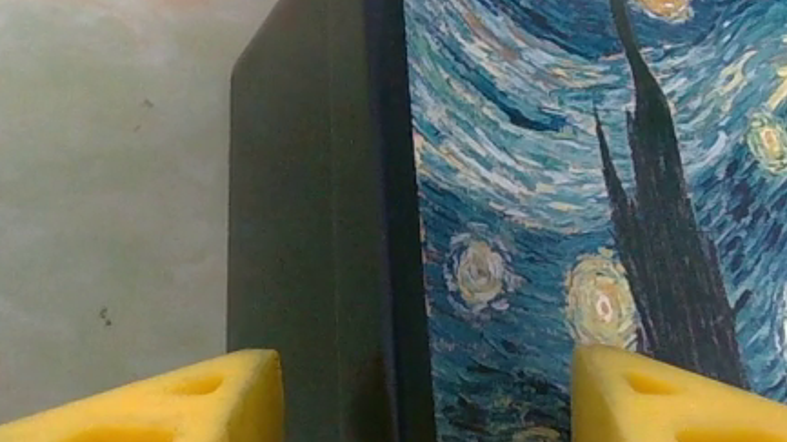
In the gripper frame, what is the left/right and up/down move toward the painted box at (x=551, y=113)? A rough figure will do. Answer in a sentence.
It's 2 cm to the right and 2 cm up.
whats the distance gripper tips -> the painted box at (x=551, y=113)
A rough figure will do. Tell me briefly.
4 cm from the fingertips.
